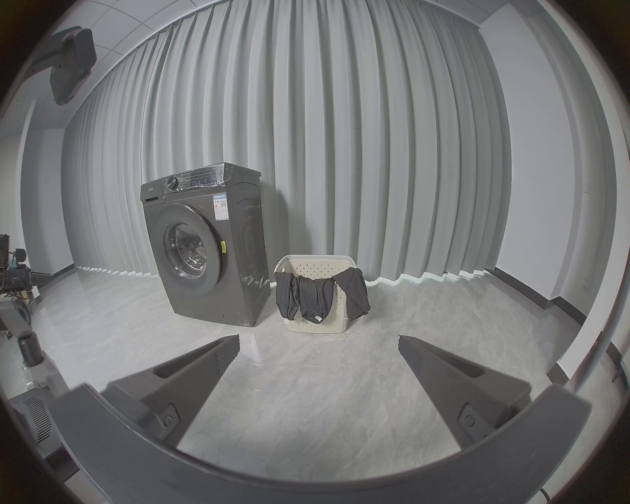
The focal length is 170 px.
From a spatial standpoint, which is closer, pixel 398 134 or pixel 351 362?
pixel 351 362

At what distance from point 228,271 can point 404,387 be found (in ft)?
2.992

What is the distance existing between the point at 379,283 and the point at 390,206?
23.97 inches

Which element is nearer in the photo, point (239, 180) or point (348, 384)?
point (348, 384)

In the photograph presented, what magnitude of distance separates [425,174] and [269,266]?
138.0 centimetres

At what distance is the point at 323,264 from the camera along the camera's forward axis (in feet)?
3.177

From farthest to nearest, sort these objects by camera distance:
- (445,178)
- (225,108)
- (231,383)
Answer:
1. (445,178)
2. (225,108)
3. (231,383)

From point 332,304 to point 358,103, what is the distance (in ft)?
4.260

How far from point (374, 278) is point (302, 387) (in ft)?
3.254

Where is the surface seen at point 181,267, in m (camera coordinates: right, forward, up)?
(-0.743, 0.799, -0.087)

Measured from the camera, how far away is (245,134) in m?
1.032

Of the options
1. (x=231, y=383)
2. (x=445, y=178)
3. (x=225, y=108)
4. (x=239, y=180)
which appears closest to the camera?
(x=231, y=383)

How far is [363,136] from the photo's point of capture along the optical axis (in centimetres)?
103.7

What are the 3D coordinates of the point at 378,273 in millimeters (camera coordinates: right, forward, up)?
(513, 1340, -179)

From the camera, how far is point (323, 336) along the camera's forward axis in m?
0.827

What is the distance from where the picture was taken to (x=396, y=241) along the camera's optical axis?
122.3cm

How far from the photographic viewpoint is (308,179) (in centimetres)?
116.0

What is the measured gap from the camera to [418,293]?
114.5cm

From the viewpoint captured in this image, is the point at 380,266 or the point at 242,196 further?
the point at 380,266

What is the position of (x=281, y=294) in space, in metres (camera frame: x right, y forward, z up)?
(-0.145, 0.715, -0.185)

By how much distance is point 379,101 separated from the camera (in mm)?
887

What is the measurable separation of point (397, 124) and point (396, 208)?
2.023ft

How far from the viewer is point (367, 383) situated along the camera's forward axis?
0.561 m
